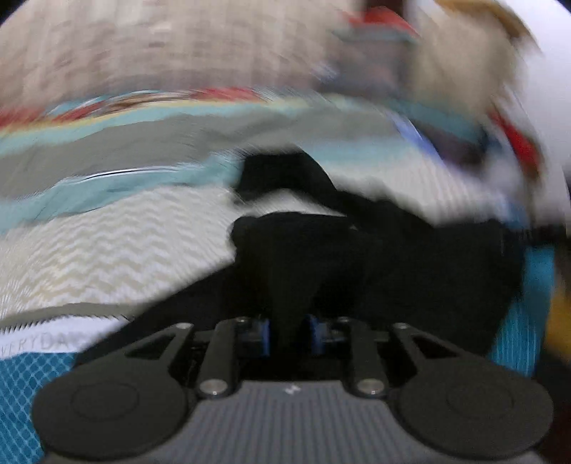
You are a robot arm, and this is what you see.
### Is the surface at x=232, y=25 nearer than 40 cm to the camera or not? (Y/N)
N.

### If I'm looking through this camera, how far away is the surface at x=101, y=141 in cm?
46.7 cm.

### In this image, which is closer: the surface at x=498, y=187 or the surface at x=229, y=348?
The surface at x=229, y=348.

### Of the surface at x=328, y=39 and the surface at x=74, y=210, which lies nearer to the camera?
The surface at x=74, y=210.

